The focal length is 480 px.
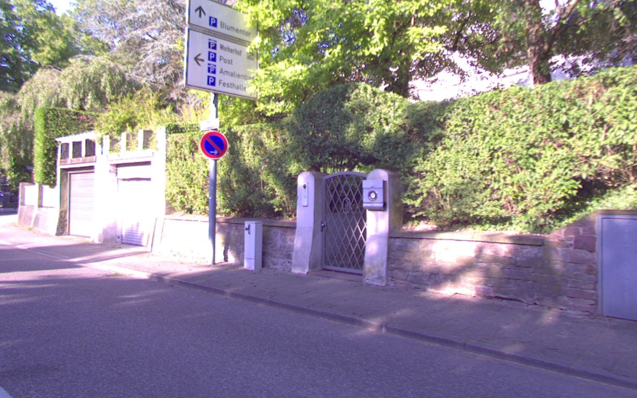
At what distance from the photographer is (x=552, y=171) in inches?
254

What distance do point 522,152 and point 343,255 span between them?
4.15 m

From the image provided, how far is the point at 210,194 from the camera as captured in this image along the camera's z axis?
11586mm

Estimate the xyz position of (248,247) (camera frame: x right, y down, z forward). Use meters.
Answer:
(-1.37, 0.93, 9.65)

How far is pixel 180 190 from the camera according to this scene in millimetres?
12100

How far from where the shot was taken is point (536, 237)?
6.72 meters

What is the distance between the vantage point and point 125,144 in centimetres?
1419

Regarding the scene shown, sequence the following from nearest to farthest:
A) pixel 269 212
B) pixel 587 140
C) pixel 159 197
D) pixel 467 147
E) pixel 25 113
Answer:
pixel 587 140, pixel 467 147, pixel 269 212, pixel 159 197, pixel 25 113

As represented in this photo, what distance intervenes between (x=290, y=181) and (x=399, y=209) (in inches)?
101

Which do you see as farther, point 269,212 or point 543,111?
point 269,212

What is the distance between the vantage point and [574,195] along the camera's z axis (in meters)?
6.27

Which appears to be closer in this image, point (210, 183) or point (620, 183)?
point (620, 183)

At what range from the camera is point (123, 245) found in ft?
49.5

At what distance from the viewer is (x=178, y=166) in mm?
12408

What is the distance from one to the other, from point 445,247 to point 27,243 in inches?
595

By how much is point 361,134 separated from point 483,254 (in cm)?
280

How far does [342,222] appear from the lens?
9560 millimetres

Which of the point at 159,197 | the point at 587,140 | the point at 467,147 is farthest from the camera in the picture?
the point at 159,197

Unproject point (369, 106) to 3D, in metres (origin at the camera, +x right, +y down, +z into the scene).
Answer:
(0.87, -1.53, 8.19)

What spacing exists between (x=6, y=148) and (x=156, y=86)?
7.17 m

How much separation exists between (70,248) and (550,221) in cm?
1358

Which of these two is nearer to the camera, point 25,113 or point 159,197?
point 159,197

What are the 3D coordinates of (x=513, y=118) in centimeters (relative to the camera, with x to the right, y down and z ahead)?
(278, -112, 684)
